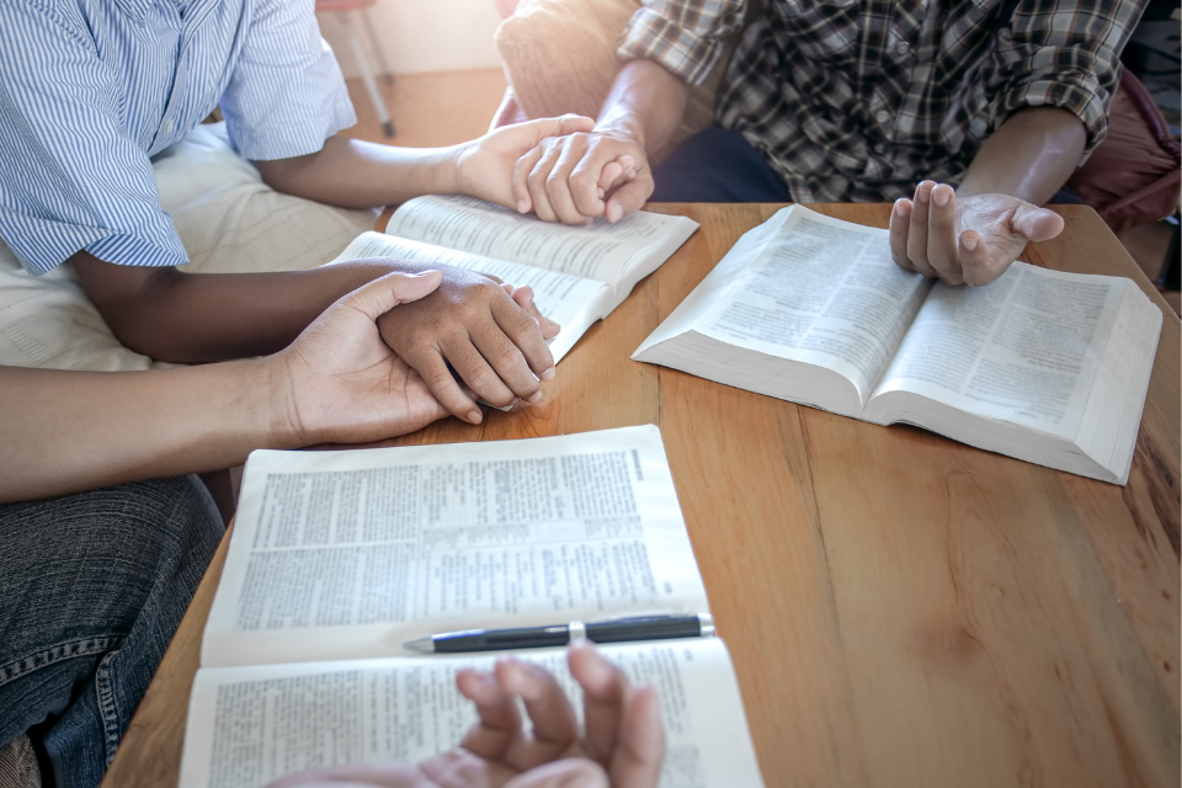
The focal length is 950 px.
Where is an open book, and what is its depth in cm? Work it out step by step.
Pixel: (924, 342)
Endpoints: (687, 298), (1145, 387)
Size in pixels = √((1145 − 687)² + (387 − 298)²) = 467 px
True size ≈ 26.9 cm
Distance = focal length × true size / size in pixels = 950 × 26.9 / 467 = 54.7 cm
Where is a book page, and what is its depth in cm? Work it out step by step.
Pixel: (446, 544)
Endpoints: (224, 574), (679, 515)
Size in pixels = √((679 − 224)² + (574 − 515)²) = 459 px
True size ≈ 21.8 cm
Distance = focal length × true size / size in pixels = 950 × 21.8 / 459 = 45.1 cm
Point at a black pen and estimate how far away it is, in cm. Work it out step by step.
Pixel: (568, 633)
Endpoints: (405, 645), (713, 623)
Size in pixels = √((713 − 405)² + (645 − 623)²) = 309 px
True size ≈ 13.3 cm
Distance = focal length × true size / size in pixels = 950 × 13.3 / 309 = 40.9 cm
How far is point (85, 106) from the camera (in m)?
0.582
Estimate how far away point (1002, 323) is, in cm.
55.9
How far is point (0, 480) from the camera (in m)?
0.511
